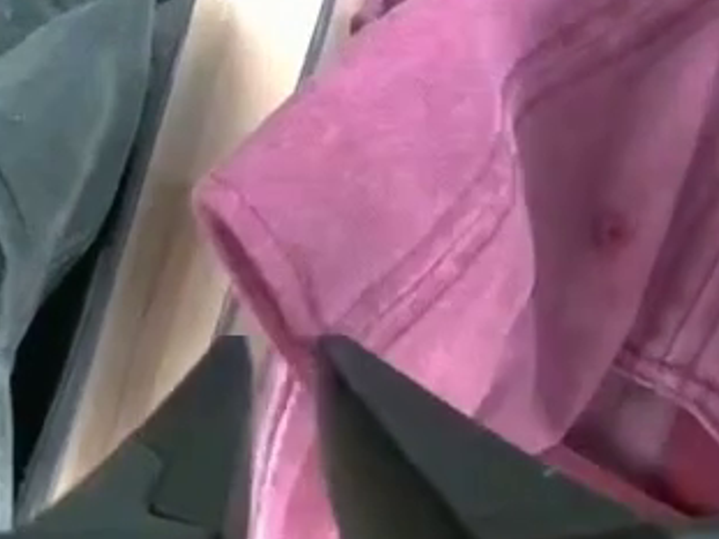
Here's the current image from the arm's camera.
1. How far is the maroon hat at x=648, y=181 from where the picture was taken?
~15.0 centimetres.
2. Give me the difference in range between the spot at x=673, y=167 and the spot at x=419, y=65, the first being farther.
~2.6 centimetres.
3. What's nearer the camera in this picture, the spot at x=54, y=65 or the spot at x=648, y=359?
The spot at x=54, y=65.
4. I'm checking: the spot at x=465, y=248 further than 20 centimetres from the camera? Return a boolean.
False
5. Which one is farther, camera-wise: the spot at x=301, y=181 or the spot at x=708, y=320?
The spot at x=708, y=320.
